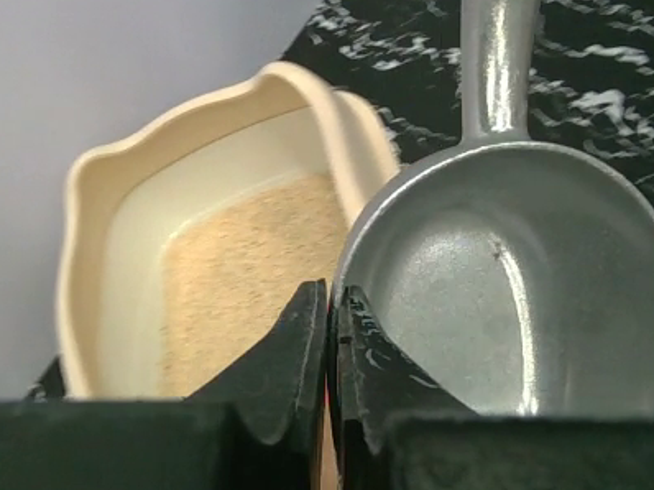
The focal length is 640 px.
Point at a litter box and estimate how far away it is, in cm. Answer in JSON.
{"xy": [268, 130], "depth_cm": 57.7}
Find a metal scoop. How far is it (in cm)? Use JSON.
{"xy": [510, 260], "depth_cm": 16.6}
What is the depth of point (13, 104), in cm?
52.5
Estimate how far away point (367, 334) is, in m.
0.110
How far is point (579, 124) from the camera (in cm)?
54.0
